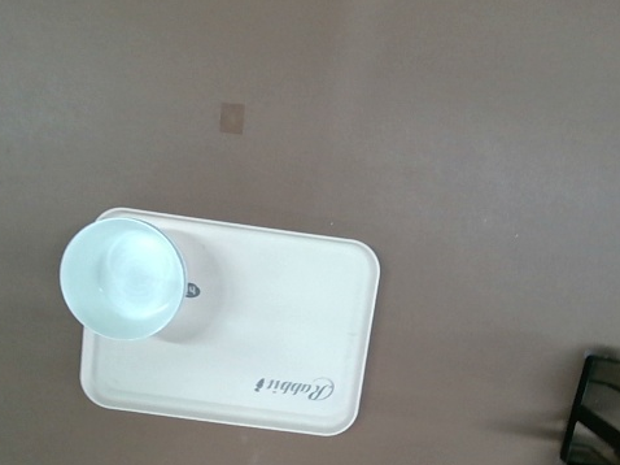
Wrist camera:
Q: Jaw opening for the whitish cup near x=122, y=279? (Unit: meters)
A: 0.117
Q: How far is it from the cream tray near x=287, y=343 over to the whitish cup near x=122, y=279? (Unit: meters)
A: 0.185
